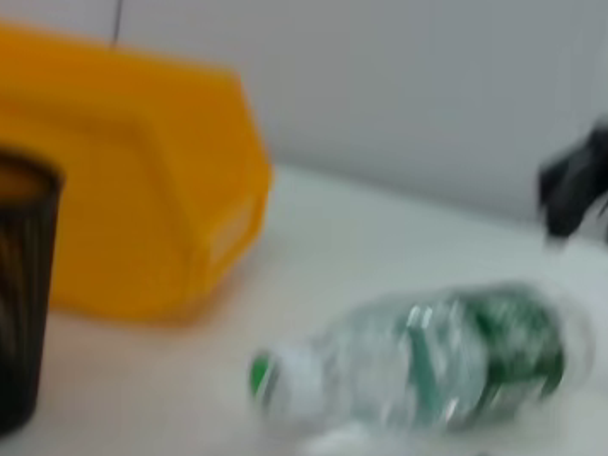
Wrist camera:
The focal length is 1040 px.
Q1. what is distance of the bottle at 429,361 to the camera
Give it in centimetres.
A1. Roughly 45.0 cm.

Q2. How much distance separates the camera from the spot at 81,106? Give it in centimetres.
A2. Estimated at 48.2 cm.

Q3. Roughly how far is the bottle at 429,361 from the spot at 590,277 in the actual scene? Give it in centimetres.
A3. 32.0 cm

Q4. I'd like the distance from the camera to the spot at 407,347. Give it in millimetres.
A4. I'd estimate 448 mm.

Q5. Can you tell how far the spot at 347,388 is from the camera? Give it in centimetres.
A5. Approximately 43.6 cm.

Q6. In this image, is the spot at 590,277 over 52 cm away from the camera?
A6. Yes

